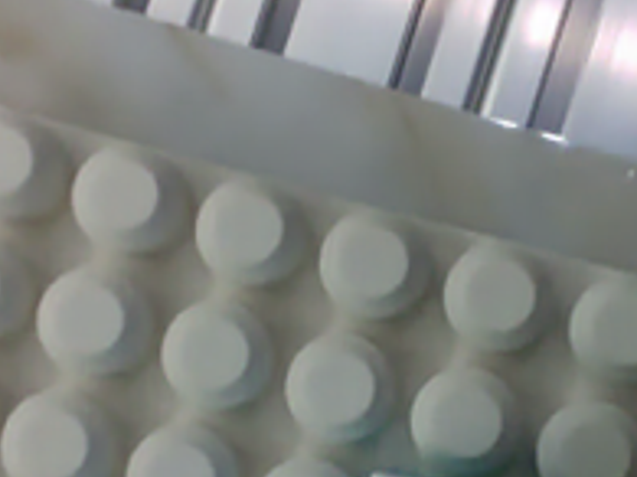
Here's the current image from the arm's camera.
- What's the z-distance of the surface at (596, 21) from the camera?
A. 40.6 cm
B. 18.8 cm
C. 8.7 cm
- A
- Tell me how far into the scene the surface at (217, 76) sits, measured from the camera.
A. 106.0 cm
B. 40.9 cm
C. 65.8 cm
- B
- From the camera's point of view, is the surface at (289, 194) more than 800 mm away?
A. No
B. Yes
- A
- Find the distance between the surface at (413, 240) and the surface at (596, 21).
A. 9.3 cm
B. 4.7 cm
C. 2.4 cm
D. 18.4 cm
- A
